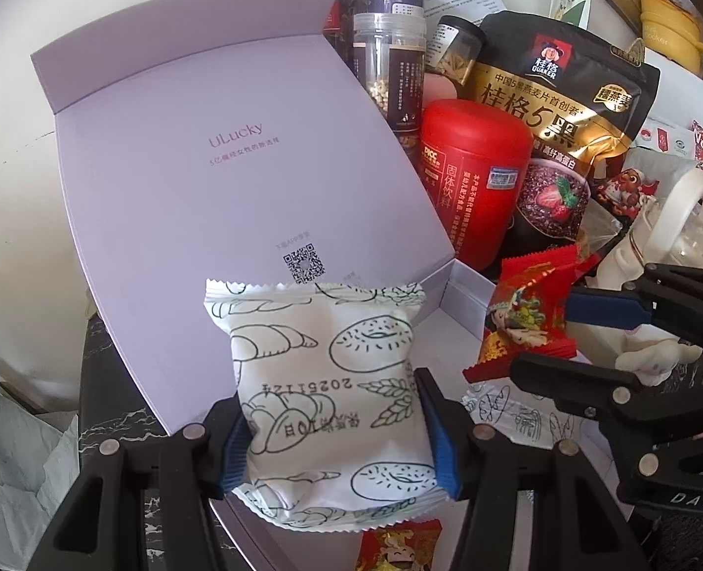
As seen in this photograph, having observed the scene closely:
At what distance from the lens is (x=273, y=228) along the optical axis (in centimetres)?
16.0

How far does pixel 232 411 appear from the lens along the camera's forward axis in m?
0.080

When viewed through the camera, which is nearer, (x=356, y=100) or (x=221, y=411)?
(x=221, y=411)

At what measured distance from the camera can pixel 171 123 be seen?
0.139 meters

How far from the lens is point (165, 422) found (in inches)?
4.81

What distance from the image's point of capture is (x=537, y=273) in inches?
4.59

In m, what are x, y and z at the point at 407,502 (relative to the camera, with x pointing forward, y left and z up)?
(0.077, -0.018, -0.068)

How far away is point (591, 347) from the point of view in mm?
182

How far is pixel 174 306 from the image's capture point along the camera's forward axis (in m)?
0.133

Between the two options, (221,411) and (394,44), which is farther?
(394,44)

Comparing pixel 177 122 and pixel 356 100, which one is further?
pixel 356 100

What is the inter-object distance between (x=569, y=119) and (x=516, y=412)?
264 mm

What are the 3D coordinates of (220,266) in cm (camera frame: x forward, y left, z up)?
(14.6, 6.7, 1.0)

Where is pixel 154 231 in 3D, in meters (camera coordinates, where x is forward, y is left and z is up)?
(0.132, 0.102, 0.029)

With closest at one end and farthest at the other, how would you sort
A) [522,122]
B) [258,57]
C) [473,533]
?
1. [473,533]
2. [258,57]
3. [522,122]

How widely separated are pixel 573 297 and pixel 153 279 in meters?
0.206

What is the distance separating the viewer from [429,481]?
0.074 m

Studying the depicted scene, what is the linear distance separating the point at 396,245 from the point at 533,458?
15.1cm

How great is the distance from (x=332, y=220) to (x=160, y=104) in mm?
137

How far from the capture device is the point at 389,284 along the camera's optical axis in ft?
0.618

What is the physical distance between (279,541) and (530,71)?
17.92 inches

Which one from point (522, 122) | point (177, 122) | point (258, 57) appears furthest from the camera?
point (522, 122)

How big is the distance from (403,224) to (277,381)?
14.7 centimetres
